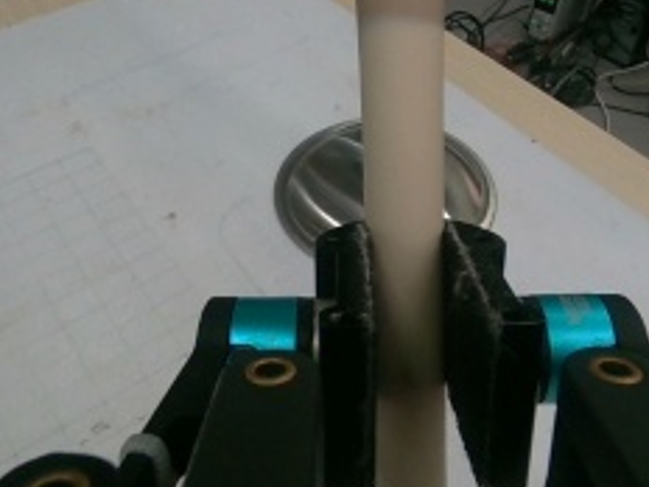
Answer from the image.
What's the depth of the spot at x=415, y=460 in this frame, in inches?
roughly 4.3 in

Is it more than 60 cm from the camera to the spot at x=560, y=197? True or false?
false

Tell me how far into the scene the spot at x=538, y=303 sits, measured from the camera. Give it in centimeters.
roughly 7.8 cm

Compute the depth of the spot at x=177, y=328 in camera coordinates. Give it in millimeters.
roughly 346 mm

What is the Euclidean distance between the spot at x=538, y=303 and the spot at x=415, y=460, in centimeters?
roughly 4.5 cm

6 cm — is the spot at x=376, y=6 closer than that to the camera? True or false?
false

